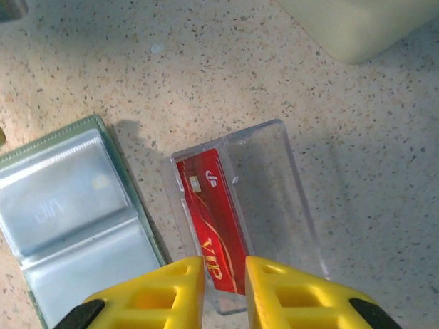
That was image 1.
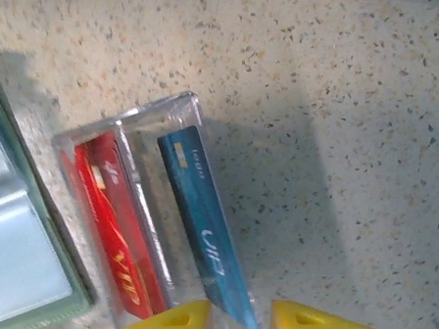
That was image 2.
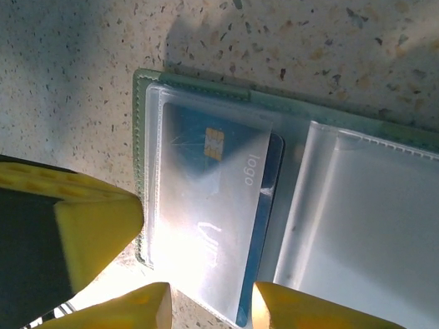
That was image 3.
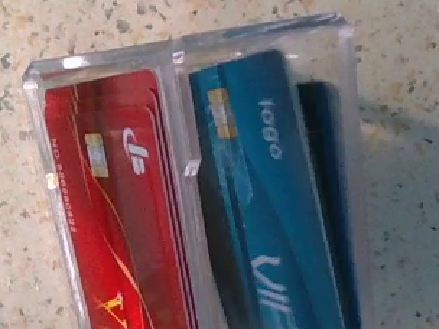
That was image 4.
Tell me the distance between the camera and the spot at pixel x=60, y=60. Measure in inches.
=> around 6.5 inches
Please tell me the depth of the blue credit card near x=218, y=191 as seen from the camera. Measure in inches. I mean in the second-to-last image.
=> around 4.9 inches
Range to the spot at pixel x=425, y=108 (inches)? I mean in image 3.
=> around 3.4 inches
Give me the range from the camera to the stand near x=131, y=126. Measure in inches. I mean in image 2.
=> around 8.1 inches
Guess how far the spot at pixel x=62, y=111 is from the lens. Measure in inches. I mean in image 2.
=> around 8.2 inches
